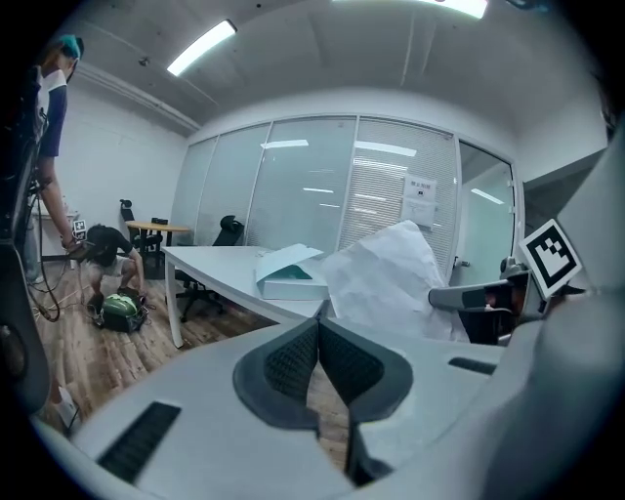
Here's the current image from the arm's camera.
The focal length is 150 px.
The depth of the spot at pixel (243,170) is 172.7 cm.
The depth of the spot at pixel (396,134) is 122.1 cm.
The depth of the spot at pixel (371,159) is 130.6 cm.
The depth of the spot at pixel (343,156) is 138.1 cm.
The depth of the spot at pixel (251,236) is 168.4 cm.
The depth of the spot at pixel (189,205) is 206.5 cm.
